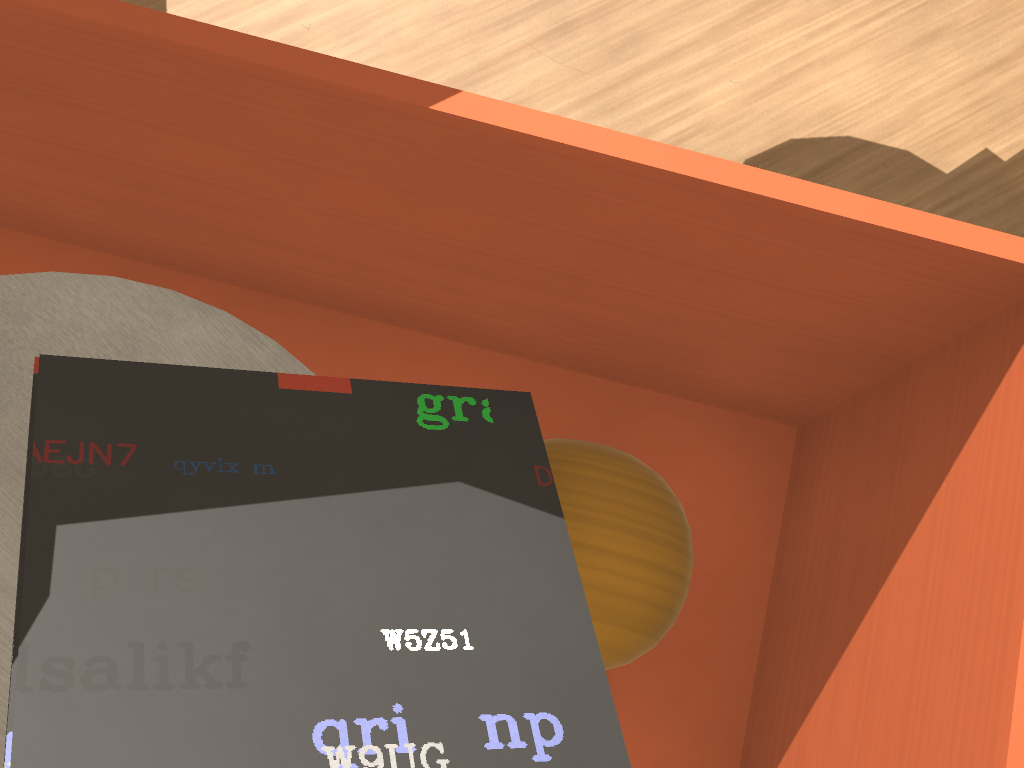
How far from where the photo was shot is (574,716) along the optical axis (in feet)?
0.88

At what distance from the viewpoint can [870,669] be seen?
0.30 m

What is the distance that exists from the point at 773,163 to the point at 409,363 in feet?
0.51

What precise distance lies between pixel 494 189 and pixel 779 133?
7.88 inches

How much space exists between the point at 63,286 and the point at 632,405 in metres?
0.19

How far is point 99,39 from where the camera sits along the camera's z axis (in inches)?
9.90

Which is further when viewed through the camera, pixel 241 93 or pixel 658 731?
pixel 658 731

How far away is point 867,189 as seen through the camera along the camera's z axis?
17.44 inches

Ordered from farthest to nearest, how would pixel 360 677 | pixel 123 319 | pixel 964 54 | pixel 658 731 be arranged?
1. pixel 964 54
2. pixel 658 731
3. pixel 123 319
4. pixel 360 677

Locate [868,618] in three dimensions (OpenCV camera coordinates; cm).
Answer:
(9.3, 6.1, 31.3)

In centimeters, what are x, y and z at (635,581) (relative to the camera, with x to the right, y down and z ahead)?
(3.4, 5.4, 32.8)

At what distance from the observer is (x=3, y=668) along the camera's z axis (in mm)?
304

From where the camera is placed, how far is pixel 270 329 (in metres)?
0.40

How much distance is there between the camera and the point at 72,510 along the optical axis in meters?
0.26

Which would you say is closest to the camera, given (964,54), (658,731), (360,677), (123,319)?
(360,677)

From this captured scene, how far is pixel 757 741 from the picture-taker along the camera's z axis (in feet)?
1.23

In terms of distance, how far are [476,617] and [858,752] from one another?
103 millimetres

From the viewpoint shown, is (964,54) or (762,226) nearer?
(762,226)

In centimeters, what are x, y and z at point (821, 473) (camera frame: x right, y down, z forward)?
(9.8, 2.8, 37.9)

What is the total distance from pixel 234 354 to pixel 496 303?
0.08 m

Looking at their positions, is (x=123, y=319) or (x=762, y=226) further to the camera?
(x=123, y=319)

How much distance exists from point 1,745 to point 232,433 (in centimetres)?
9.9

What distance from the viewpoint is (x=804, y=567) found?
0.37 metres
